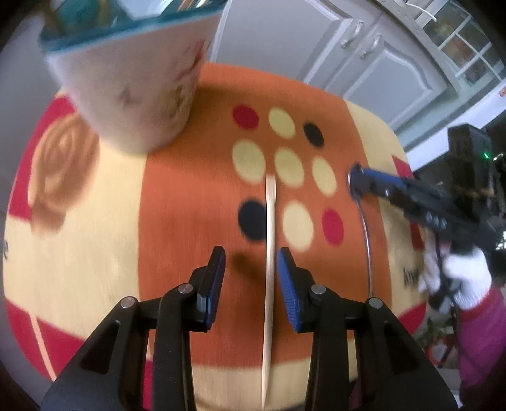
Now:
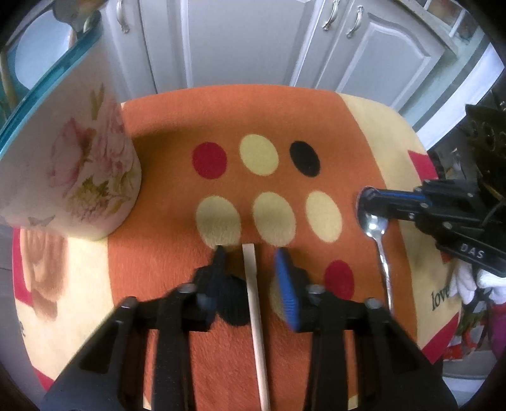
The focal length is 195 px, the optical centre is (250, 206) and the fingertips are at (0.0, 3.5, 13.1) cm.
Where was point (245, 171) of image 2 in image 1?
[271, 131]
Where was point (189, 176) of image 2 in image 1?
[229, 123]
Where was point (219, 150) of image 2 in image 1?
[253, 112]
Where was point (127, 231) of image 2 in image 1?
[168, 151]
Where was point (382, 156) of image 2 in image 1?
[370, 152]
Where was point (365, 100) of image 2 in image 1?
[363, 109]
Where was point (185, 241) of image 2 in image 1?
[221, 166]
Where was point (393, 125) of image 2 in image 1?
[383, 133]
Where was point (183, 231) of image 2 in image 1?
[221, 158]
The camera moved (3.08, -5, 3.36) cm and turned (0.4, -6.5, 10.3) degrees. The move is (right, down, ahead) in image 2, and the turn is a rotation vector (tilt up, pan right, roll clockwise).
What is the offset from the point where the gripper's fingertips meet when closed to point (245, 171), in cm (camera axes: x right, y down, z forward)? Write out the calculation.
Match in image 1: (271, 131)
Lens distortion: too large to triangulate
Estimated depth ≈ 14.1 cm
Right of the camera = (x − centre x) × depth / focal length = (245 − 250) × 14.1 / 195 = -0.4 cm
Down from the camera = (y − centre y) × depth / focal length = (171 − 206) × 14.1 / 195 = -2.5 cm
Offset = (right, down, depth) − fingertips = (-0.4, -2.5, 14.1) − (0.0, 3.5, 13.1) = (-0.4, -6.0, 1.0) cm
Between the fingers? no
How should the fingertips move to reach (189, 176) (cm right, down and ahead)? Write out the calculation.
Match in image 1: (229, 123)
Lens distortion: small
With the camera's turn undone = (229, 123) rotated by (-0.4, 6.5, -10.3) degrees = (237, 128)
Shift in x = 237 − 189 = 48 px
Pixels from centre = 237 − 250 = -13 px
Depth = (focal length × move right − pixels from centre × move ahead) / shift = (195 × 3.08 − (-13) × 3.36) / 48 = (600.6 − (-43.68)) / 48 = 644.28 / 48 = 13.4 cm
Right of the camera ≈ -4.3 cm
Down from the camera ≈ -2.2 cm
Offset = (right, down, depth) − fingertips = (-4.3, -2.2, 13.4) − (0.0, 3.5, 13.1) = (-4.3, -5.7, 0.3) cm
Between the fingers? no
